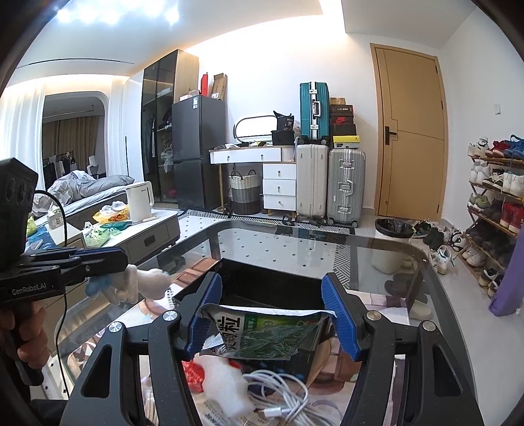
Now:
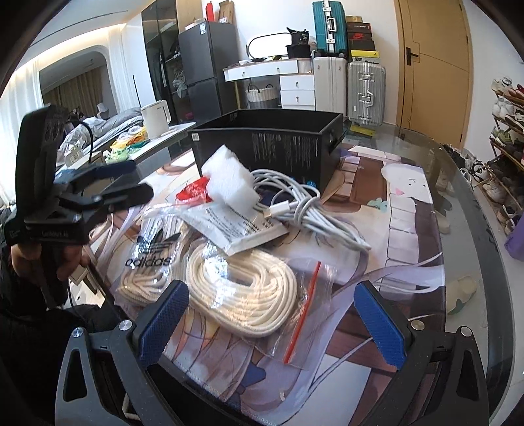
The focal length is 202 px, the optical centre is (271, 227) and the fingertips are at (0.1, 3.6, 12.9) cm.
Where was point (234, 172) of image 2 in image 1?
[232, 389]
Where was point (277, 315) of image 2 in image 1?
out of view
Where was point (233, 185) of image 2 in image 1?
[232, 404]
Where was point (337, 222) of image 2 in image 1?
[322, 421]
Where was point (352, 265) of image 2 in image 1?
out of view
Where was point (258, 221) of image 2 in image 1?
[254, 418]
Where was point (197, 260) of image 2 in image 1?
out of view
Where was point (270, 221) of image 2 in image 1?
[264, 417]
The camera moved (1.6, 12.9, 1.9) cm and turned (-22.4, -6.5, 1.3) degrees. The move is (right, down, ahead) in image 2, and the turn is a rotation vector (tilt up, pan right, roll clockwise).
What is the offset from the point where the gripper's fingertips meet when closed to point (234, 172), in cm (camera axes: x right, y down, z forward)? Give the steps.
Match in image 1: (232, 389)
Lens distortion: too large to triangulate
Estimated depth: about 16.3 cm
Right of the camera = (x - centre x) * depth / focal length = (234 - 271) * 16.3 / 202 = -3.0 cm
Down from the camera = (y - centre y) * depth / focal length = (172 - 227) * 16.3 / 202 = -4.4 cm
Offset = (right, down, depth) - fingertips = (-3.0, -4.4, 16.3) - (0.1, 3.6, 12.9) = (-3.1, -8.0, 3.4) cm
If I closed now, would that point be between the fingertips? no
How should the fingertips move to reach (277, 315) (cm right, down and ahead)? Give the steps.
Match in image 1: out of view, so can't triangulate
Estimated depth: about 11.4 cm
Right of the camera: about 0.3 cm
Down from the camera: about 5.4 cm
Offset = (right, down, depth) - fingertips = (0.3, 5.4, 11.4) - (0.1, 3.6, 12.9) = (0.2, 1.8, -1.5) cm
If I closed now, would that point be between the fingertips? maybe
